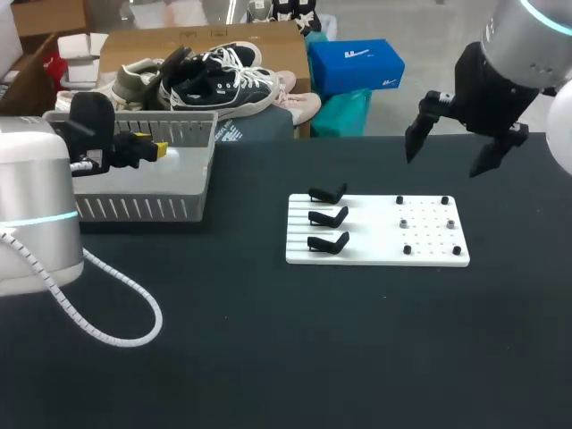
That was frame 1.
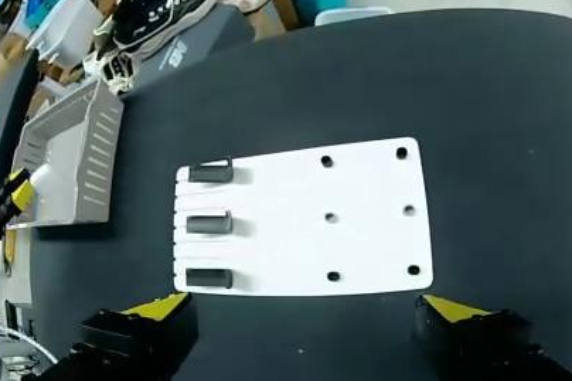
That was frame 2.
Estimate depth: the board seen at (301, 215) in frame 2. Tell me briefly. 318 millimetres, roughly.
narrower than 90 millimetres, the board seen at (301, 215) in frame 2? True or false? false
